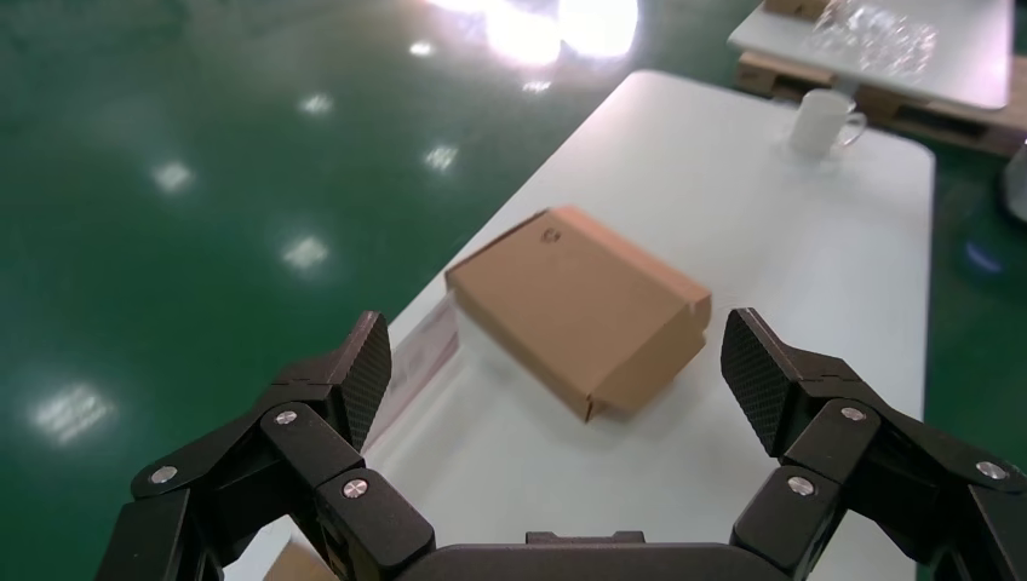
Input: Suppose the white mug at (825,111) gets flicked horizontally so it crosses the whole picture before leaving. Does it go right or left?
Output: Left.
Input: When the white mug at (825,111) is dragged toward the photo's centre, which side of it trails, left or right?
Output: Right.
